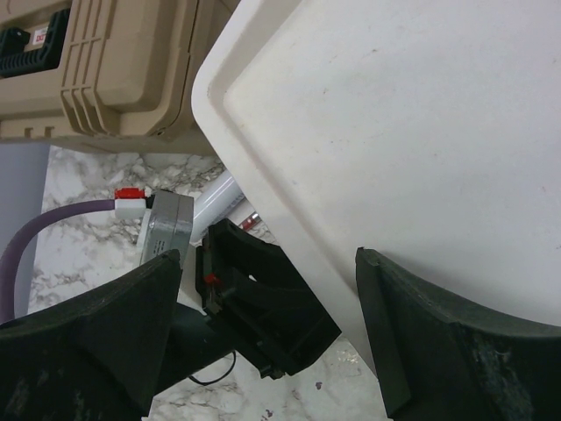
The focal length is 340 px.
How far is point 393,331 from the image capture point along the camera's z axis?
0.10 meters

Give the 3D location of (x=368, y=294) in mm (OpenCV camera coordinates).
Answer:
(33, 31, 131)

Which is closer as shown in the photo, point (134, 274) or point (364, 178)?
point (134, 274)

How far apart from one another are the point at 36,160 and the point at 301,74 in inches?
32.45

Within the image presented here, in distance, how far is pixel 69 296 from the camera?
64.5 centimetres

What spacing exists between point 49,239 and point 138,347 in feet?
2.43

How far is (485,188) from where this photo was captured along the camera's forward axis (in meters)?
0.13

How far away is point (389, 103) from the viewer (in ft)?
0.51

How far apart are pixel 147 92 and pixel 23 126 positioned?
24.8 cm

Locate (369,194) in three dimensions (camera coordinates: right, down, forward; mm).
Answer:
(39, -8, 154)

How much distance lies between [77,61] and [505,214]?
1.246ft

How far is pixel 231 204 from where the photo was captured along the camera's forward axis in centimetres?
46.5

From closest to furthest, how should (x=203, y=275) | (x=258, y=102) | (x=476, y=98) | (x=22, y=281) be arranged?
(x=476, y=98) < (x=258, y=102) < (x=203, y=275) < (x=22, y=281)

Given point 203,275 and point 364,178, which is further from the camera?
point 203,275

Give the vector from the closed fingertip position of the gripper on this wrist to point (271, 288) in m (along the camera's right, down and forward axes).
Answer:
(-0.002, 0.031, 0.078)

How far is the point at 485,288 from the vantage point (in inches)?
5.04

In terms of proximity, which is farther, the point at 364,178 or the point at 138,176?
the point at 138,176

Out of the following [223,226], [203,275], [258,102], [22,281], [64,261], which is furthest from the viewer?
[22,281]

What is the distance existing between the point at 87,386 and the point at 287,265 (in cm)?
20.8

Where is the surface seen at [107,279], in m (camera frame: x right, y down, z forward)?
(-0.310, 0.117, 0.600)

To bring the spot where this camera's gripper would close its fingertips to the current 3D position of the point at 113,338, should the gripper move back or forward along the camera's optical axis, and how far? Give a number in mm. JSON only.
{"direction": "back", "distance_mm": 59}

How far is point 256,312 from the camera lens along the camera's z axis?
0.726ft

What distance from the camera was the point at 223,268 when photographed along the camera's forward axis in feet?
0.74

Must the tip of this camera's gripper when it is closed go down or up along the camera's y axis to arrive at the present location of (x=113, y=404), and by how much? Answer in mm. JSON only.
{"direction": "down", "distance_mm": 31}

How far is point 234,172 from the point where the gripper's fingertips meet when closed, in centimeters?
5.6

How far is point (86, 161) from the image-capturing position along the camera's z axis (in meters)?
0.68

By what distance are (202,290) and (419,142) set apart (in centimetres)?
15.0
